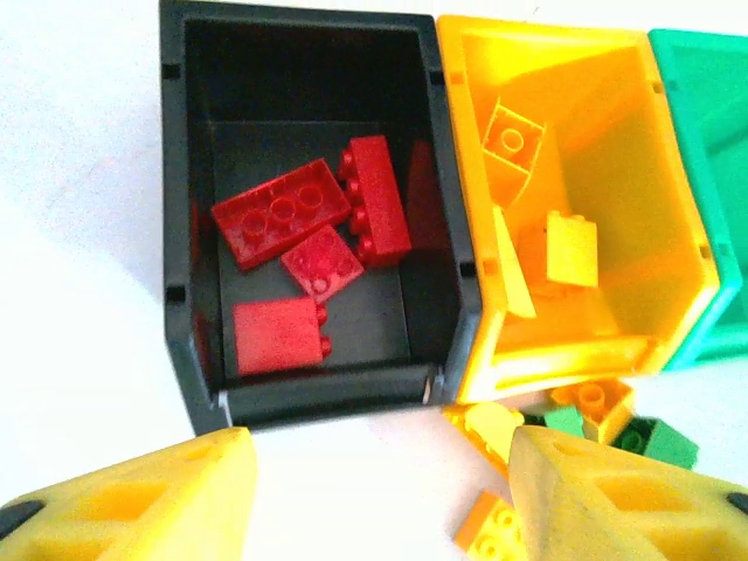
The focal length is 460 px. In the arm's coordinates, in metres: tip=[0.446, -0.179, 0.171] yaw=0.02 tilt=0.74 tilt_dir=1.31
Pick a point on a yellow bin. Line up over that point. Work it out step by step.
Yellow bin: pixel (596, 263)
Where the gripper would land: (318, 423)
Offset right in the picture ≈ 0.152 m
Offset up in the picture ≈ 0.082 m
Picture right, in the arm's axes = (cos(yaw), sin(yaw)) = (cos(0.02), sin(0.02)) = (1.000, 0.020)
Picture up, in the arm's axes = (-sin(yaw), cos(yaw)) = (-0.020, 1.000)
Move = offset right · picture right + offset up · picture up = 0.152 · (1.000, 0.020) + 0.082 · (-0.020, 1.000) = (0.150, 0.085) m
Target = tip + move = (0.446, -0.179) + (0.150, 0.085) = (0.596, -0.094) m
Distance to move = √(0.150² + 0.085²) = 0.172 m
Lined up already (within 0.02 m)? 0.172 ≥ 0.02, so no
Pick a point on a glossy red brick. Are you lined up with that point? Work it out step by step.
Glossy red brick: pixel (263, 221)
Where the gripper would land: (318, 423)
Offset right in the picture ≈ -0.028 m
Offset up in the picture ≈ 0.099 m
Picture right, in the arm's axes = (cos(yaw), sin(yaw)) = (cos(0.02), sin(0.02)) = (1.000, 0.020)
Picture up, in the arm's axes = (-sin(yaw), cos(yaw)) = (-0.020, 1.000)
Move = offset right · picture right + offset up · picture up = -0.028 · (1.000, 0.020) + 0.099 · (-0.020, 1.000) = (-0.030, 0.098) m
Target = tip + move = (0.446, -0.179) + (-0.030, 0.098) = (0.416, -0.081) m
Distance to move = √((-0.030)² + 0.098²) = 0.102 m
Lined up (within 0.02 m)? 0.102 ≥ 0.02, so no
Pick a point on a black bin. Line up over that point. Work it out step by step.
Black bin: pixel (269, 88)
Where the gripper would land: (318, 423)
Offset right in the picture ≈ -0.029 m
Offset up in the picture ≈ 0.167 m
Picture right, in the arm's axes = (cos(yaw), sin(yaw)) = (cos(0.02), sin(0.02)) = (1.000, 0.020)
Picture up, in the arm's axes = (-sin(yaw), cos(yaw)) = (-0.020, 1.000)
Move = offset right · picture right + offset up · picture up = -0.029 · (1.000, 0.020) + 0.167 · (-0.020, 1.000) = (-0.032, 0.166) m
Target = tip + move = (0.446, -0.179) + (-0.032, 0.166) = (0.414, -0.013) m
Distance to move = √((-0.032)² + 0.166²) = 0.169 m
Lined up already (within 0.02 m)? 0.169 ≥ 0.02, so no
